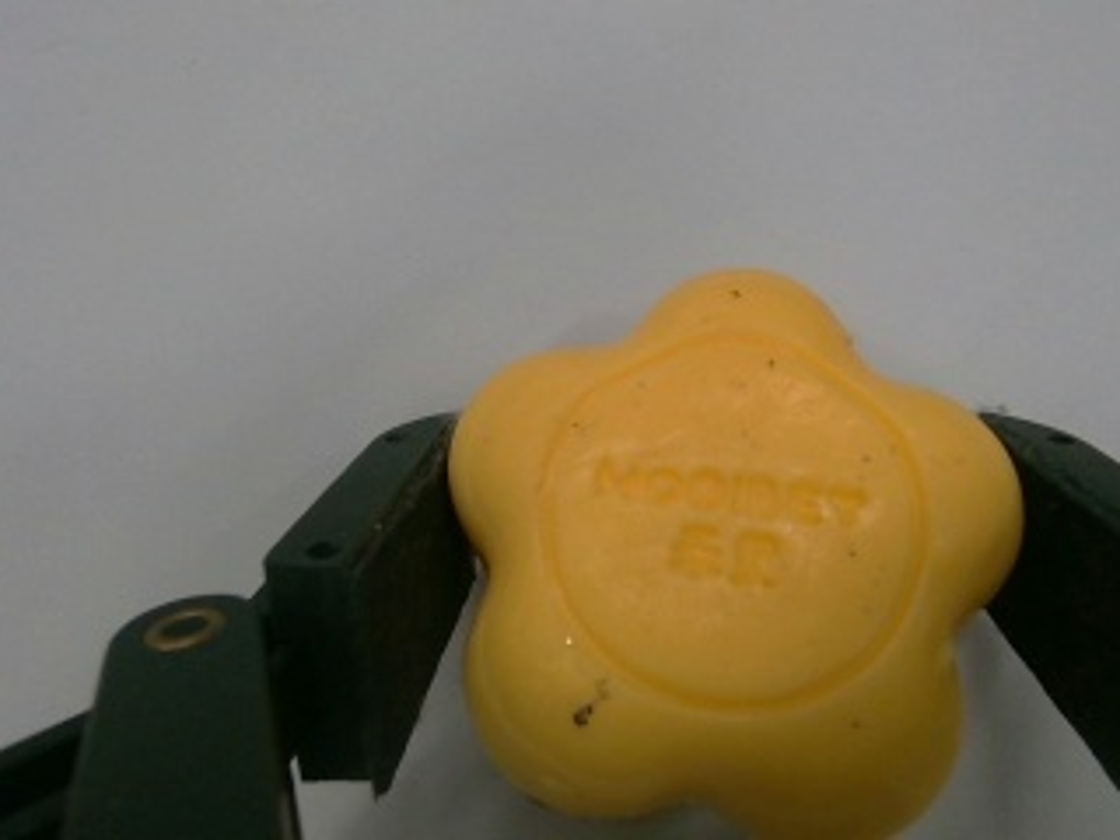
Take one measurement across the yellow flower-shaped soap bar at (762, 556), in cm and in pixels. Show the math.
True size ~ 4.9 cm
Opposite edges: (481, 556), (1013, 556)
Apparent size = 1013 - 481 = 532 px
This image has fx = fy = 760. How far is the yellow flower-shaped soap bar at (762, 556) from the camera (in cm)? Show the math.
Distance = focal length * true size / apparent size = 760 * 4.9 / 532 = 7.0 cm
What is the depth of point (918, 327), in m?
0.125
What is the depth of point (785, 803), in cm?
6.6
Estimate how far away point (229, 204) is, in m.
0.137
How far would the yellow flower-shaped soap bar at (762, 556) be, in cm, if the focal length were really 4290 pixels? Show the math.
Distance = focal length * true size / apparent size = 4290 * 4.9 / 532 = 39.5 cm
